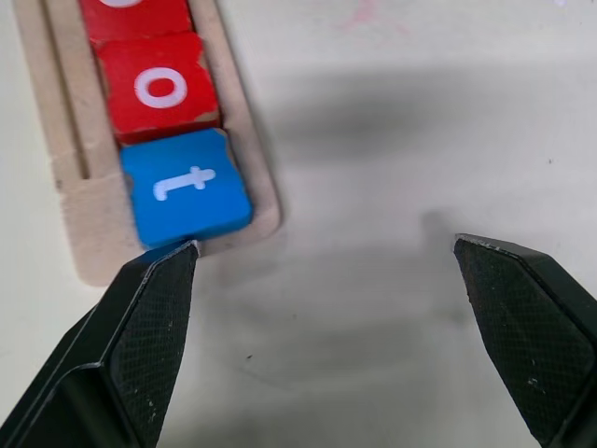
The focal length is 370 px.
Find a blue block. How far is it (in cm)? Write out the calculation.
Location: (187, 193)
Edges: (132, 201), (238, 175)
Size in the image = sqrt((238 - 132)**2 + (201 - 175)**2) = 109 px
Actual size ~ 3.1 cm
Distance = focal length * actual size / size in the image = 370 * 3.1 / 109 = 10.5 cm
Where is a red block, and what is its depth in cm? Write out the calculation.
Location: (159, 79)
Edges: (108, 95), (209, 75)
Size in the image = sqrt((209 - 108)**2 + (95 - 75)**2) = 103 px
Actual size ~ 3.2 cm
Distance = focal length * actual size / size in the image = 370 * 3.2 / 103 = 11.5 cm
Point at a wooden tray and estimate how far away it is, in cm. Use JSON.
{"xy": [67, 86], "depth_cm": 12.0}
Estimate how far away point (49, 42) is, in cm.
12.1
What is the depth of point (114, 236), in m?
0.112
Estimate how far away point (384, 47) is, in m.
0.148
